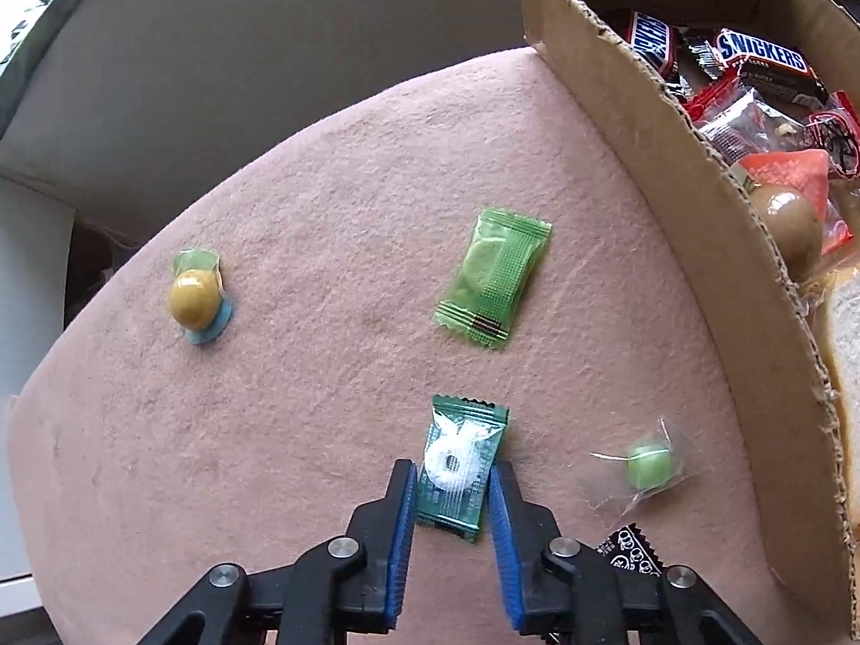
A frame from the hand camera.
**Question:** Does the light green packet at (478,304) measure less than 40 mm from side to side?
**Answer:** yes

